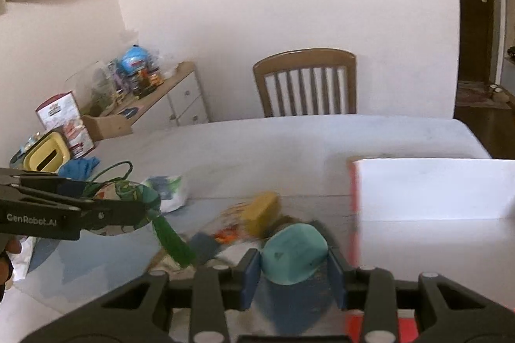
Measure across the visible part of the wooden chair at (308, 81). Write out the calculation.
Real span: about 44.7 cm
Edges: (255, 84), (356, 80)
Span in the image = sqrt((356 - 255)^2 + (84 - 80)^2) = 101 px
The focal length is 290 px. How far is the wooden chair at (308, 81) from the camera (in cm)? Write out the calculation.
Depth = focal length * real span / span in the image = 290 * 44.7 / 101 = 128.3 cm
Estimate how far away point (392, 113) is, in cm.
138.1
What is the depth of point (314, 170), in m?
0.54
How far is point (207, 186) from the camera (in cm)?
55.0
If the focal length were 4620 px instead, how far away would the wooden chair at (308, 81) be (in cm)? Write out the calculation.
Depth = focal length * real span / span in the image = 4620 * 44.7 / 101 = 2044.7 cm
